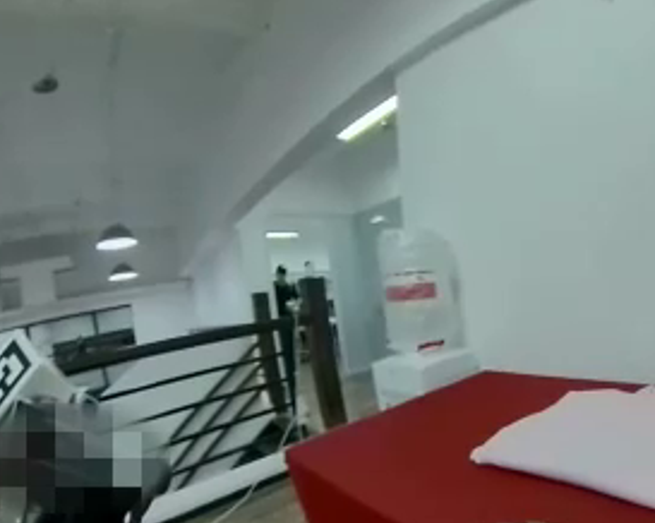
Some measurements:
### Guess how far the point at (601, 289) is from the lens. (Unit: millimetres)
828

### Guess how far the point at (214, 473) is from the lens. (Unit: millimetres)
2577

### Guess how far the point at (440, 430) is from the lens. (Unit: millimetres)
757

